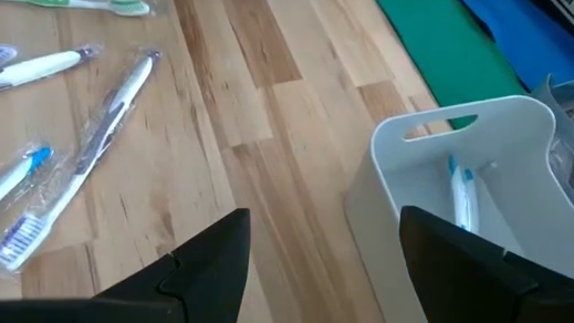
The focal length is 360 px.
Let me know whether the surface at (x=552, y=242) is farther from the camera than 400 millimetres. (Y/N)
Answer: N
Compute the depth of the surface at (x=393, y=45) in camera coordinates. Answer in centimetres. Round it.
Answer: I'd say 35 centimetres.
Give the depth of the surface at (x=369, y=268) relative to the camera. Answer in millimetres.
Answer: 233 millimetres or so.
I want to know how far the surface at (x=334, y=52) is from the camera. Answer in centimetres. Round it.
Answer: Roughly 33 centimetres.
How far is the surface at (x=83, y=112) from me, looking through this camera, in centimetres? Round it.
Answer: Around 26 centimetres.
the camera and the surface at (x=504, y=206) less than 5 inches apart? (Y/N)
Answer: N
